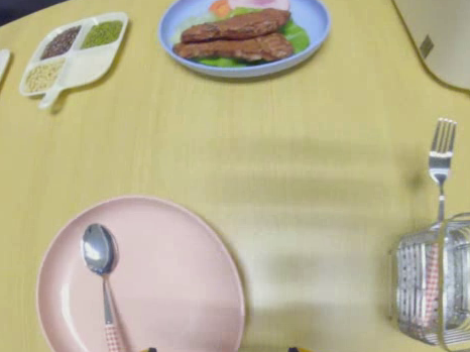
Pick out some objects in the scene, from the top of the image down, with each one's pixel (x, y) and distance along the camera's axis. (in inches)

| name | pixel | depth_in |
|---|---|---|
| brown meat | [261, 22] | 11.9 |
| brown meat | [272, 46] | 11.7 |
| white divided dish | [78, 67] | 13.9 |
| metal fork | [441, 150] | 9.0 |

